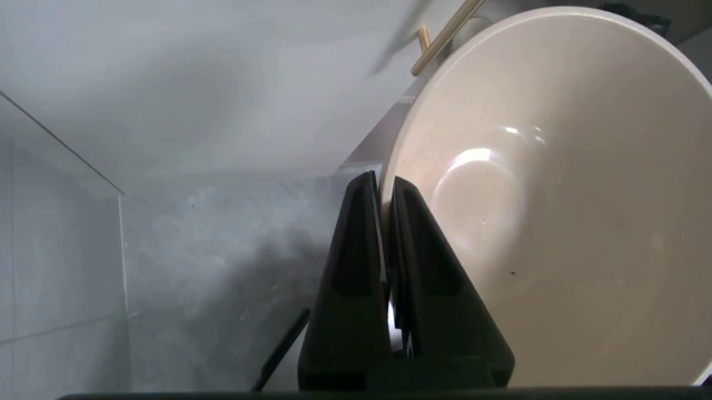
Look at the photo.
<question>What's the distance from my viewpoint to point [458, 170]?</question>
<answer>163 mm.</answer>
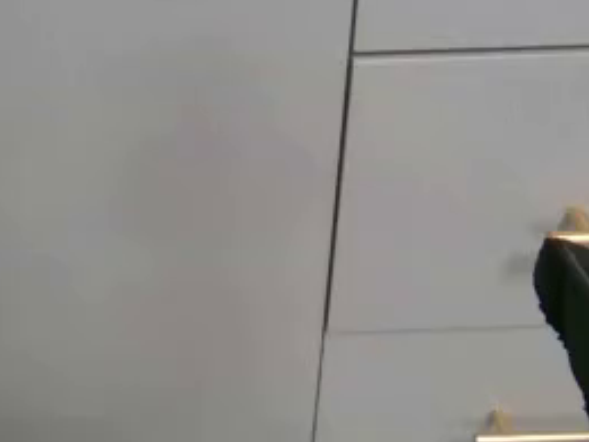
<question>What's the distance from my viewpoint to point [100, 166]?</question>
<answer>495 mm.</answer>
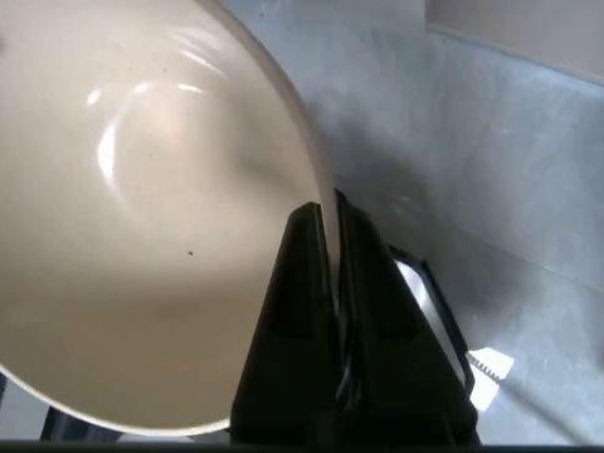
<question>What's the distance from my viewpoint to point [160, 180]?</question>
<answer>178 mm.</answer>
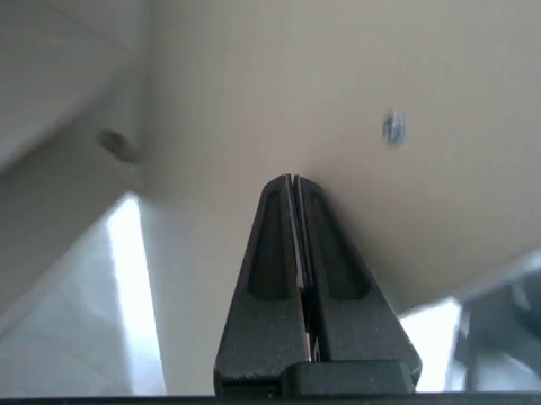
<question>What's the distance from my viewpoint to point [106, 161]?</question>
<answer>625 mm.</answer>
